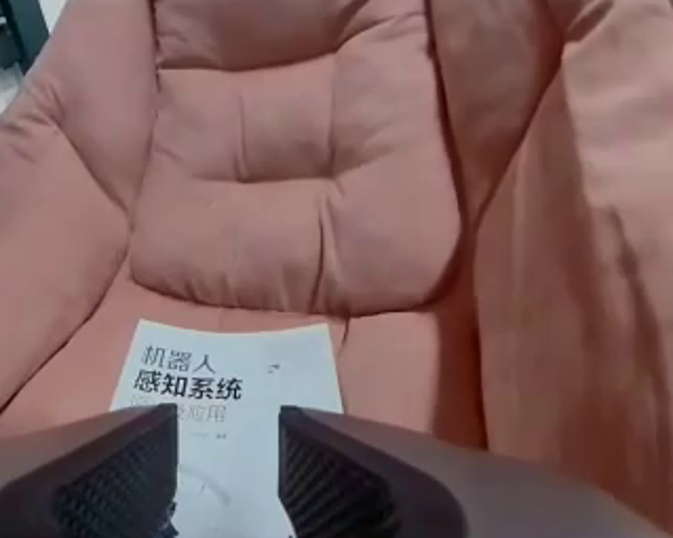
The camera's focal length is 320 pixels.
Need the closer of the spot at pixel (x=245, y=136) and the spot at pixel (x=336, y=473) to the camera.

The spot at pixel (x=336, y=473).

What's the range from the camera to the spot at pixel (x=391, y=83)? In inches, please.

Approx. 11.0 inches.

Camera-wise, the spot at pixel (x=378, y=195) or the spot at pixel (x=252, y=425), which is closer?

The spot at pixel (x=252, y=425).

How much distance separates the camera from the spot at pixel (x=195, y=247)? In inches, please.

Approx. 12.1 inches.

